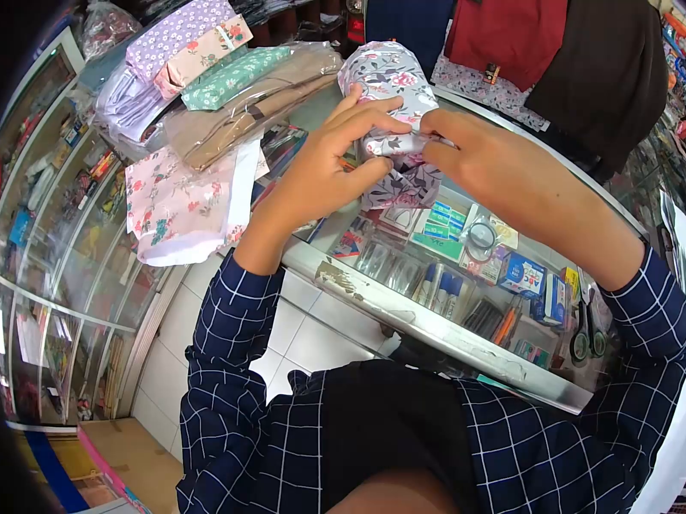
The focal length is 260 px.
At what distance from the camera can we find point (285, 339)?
4.165 feet

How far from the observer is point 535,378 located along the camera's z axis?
0.198 m

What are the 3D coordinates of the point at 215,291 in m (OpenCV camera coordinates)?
(-0.129, 0.033, 0.242)

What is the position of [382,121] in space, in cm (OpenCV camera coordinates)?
(2.8, -10.8, 18.7)

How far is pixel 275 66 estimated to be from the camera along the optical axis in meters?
0.332

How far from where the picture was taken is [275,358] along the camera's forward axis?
1.229 m

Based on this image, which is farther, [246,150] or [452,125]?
[246,150]

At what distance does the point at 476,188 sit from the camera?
0.135m

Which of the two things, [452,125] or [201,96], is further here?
[201,96]

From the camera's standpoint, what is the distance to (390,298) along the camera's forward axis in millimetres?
243

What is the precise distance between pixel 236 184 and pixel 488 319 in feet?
1.515

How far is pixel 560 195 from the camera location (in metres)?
0.111

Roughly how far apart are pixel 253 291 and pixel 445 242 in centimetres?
36.4

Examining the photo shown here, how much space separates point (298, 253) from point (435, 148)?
16.6 cm

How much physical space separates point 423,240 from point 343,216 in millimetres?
237

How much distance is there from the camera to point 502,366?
8.28 inches

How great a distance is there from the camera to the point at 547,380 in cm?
19.5

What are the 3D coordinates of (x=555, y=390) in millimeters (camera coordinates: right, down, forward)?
(229, 148, 190)

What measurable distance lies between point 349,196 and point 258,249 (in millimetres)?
91

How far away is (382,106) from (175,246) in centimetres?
28.2
